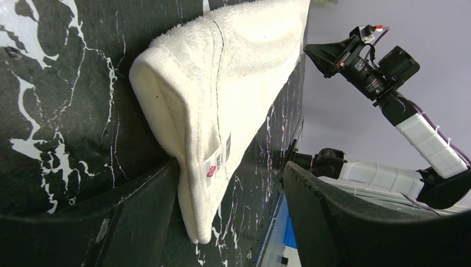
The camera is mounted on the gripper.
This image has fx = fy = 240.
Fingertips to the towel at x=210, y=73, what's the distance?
58mm
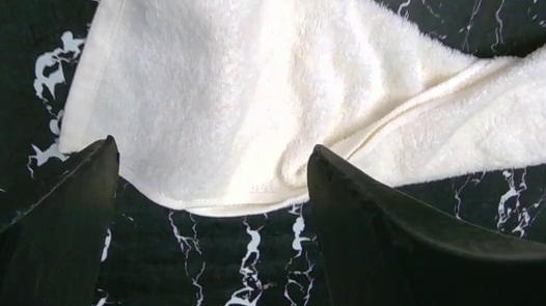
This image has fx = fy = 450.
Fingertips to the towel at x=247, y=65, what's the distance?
97mm
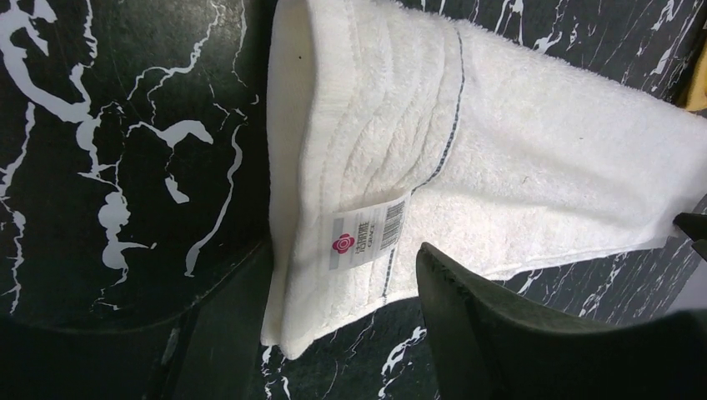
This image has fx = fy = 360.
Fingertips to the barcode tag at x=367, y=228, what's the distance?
13mm
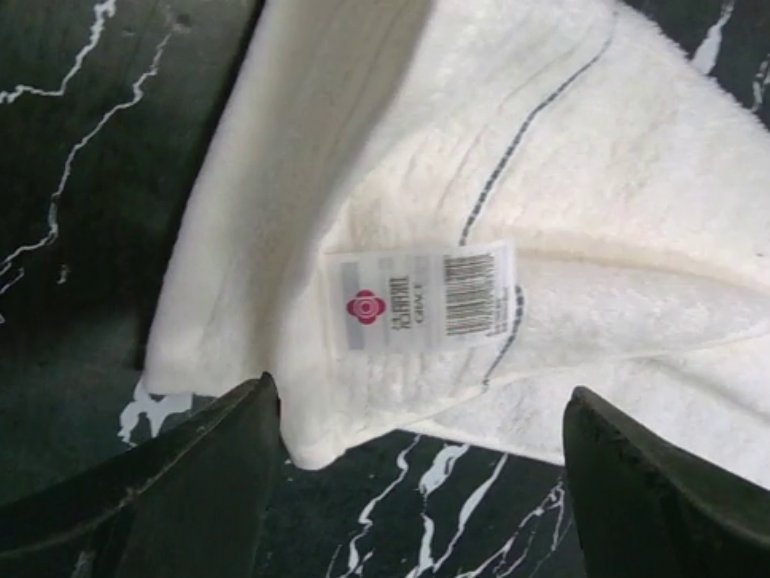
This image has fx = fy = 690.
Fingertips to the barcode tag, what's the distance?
35mm
